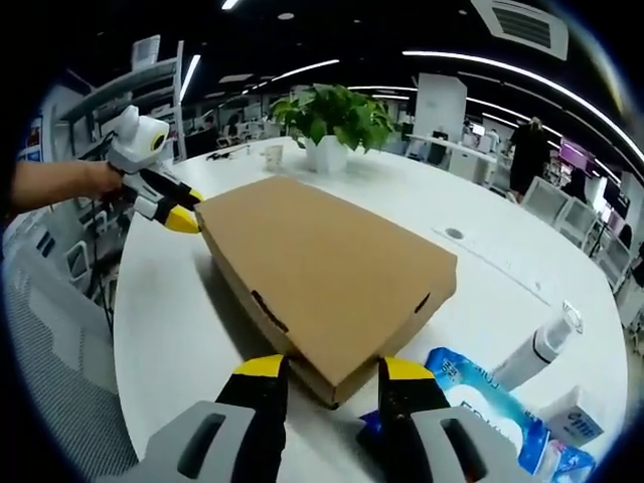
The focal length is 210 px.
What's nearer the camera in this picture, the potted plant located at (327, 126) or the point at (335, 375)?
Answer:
the point at (335, 375)
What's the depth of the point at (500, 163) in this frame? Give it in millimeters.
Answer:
1916 millimeters
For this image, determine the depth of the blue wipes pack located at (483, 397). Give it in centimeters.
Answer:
11 centimeters
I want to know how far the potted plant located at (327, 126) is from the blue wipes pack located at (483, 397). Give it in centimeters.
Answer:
64 centimeters
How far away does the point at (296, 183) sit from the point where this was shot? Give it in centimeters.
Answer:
28 centimeters
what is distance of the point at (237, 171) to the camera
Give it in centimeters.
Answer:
70 centimeters
